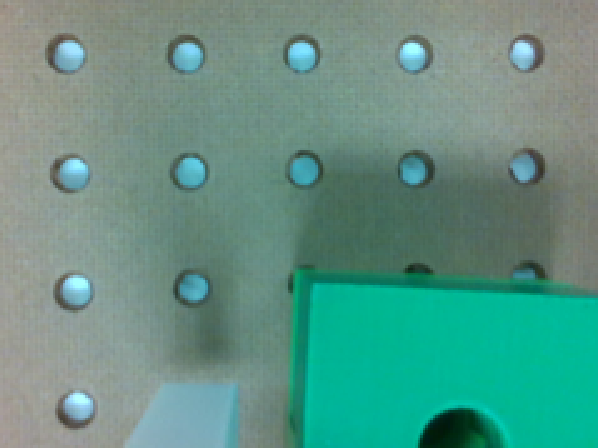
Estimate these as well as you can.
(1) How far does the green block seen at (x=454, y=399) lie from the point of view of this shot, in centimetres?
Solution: That's 13.8 centimetres.
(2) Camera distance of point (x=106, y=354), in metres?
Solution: 0.160 metres.
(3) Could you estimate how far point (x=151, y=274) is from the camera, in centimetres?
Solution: Close to 16.1 centimetres.
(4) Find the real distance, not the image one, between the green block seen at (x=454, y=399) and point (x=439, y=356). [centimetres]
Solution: Somewhere around 0.8 centimetres.
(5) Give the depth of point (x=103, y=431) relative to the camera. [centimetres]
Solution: It's 16.1 centimetres away.
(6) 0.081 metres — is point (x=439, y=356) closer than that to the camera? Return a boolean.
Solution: False
